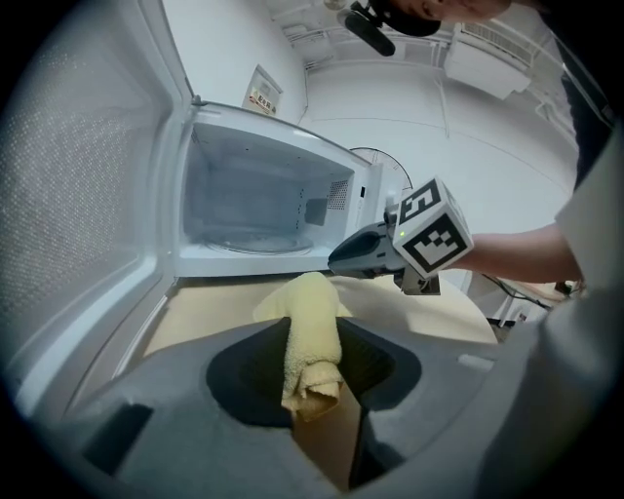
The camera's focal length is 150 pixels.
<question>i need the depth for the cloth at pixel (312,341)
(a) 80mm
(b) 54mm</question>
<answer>a</answer>
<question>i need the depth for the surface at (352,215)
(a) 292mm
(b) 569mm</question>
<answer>a</answer>
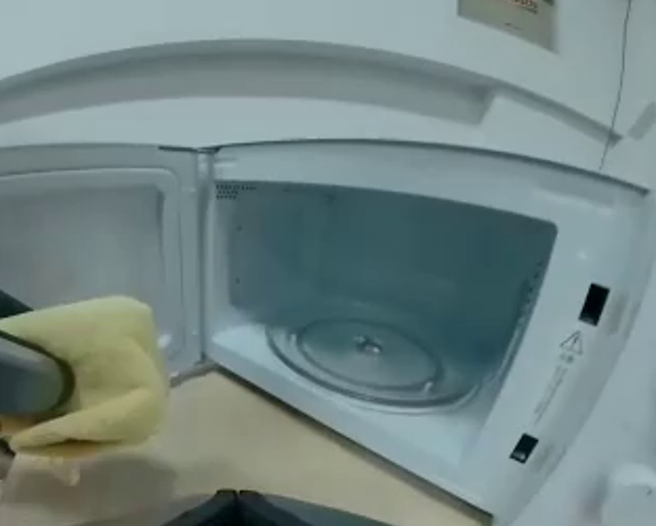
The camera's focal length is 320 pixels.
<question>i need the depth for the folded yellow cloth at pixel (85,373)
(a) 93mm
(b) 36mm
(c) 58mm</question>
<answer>a</answer>
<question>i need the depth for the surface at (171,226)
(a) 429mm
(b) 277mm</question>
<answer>b</answer>
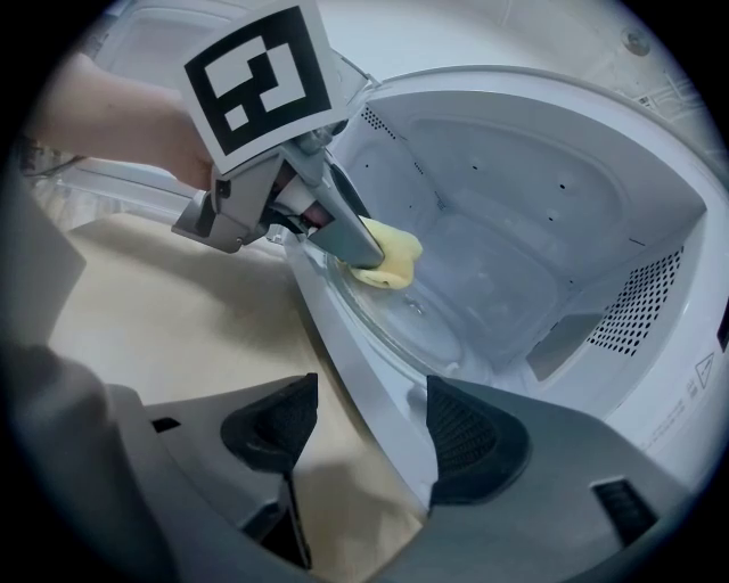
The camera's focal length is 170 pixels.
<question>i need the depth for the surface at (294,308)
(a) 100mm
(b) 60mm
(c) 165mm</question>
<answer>c</answer>
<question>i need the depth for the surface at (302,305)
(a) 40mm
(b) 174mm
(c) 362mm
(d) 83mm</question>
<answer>b</answer>
